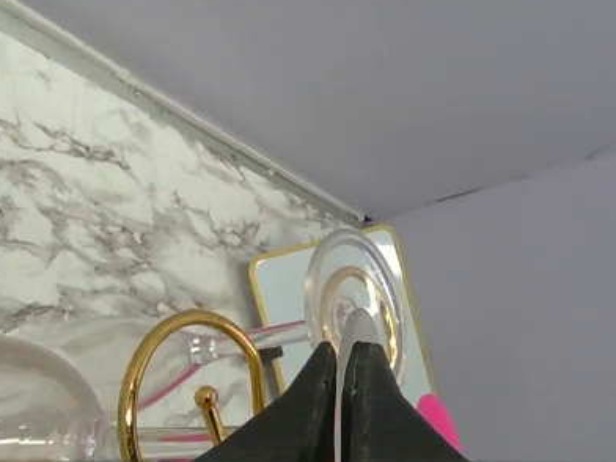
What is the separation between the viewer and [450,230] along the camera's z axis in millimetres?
1052

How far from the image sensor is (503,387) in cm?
92.9

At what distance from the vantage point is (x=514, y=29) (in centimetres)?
64.2

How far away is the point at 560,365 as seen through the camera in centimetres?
88.9

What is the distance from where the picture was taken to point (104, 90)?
64.4 centimetres

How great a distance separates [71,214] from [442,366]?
2.137 ft

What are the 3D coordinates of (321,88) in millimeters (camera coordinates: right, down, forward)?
(17, -165, 735)

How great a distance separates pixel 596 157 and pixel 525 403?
40.0cm

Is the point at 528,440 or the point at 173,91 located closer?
the point at 173,91

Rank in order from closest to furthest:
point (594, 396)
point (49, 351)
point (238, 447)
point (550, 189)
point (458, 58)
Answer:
1. point (238, 447)
2. point (49, 351)
3. point (458, 58)
4. point (594, 396)
5. point (550, 189)

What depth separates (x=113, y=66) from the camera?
2.173 feet

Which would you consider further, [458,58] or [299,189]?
[299,189]

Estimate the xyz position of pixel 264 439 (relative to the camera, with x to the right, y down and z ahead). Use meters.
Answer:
(-0.006, 0.029, 0.086)

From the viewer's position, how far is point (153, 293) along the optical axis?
62.3 cm

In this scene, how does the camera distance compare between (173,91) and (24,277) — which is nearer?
(24,277)

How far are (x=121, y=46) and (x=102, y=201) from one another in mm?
165

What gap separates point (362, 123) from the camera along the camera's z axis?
32.03 inches

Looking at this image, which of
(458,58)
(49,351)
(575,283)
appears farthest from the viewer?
(575,283)

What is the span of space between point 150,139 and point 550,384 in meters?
0.661

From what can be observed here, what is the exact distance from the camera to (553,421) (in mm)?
873

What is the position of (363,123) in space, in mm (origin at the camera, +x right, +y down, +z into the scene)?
(74, -139, 813)

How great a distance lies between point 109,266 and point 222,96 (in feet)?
0.847

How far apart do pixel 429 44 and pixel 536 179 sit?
41.9 centimetres
